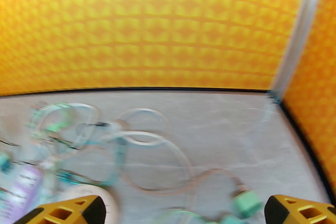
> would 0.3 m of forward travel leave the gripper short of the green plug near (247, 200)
no
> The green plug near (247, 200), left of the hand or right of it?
right
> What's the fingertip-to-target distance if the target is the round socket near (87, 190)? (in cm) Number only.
26
